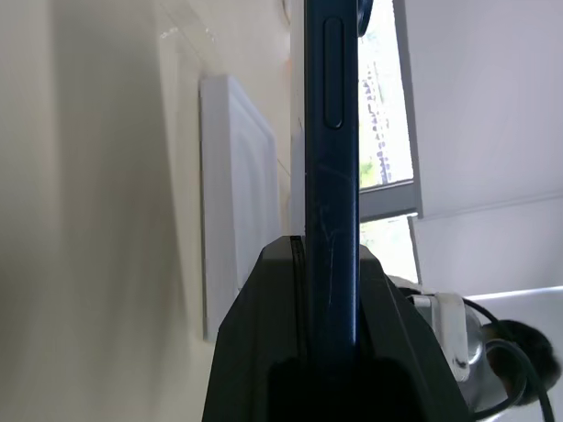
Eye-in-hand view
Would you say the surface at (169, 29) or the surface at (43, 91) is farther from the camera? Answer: the surface at (169, 29)
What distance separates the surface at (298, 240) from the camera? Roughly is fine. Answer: 9 centimetres
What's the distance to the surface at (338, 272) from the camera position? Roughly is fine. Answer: 6 centimetres
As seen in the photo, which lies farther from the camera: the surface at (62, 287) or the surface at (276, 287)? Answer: the surface at (62, 287)
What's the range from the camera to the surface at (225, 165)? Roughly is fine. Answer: 25 centimetres
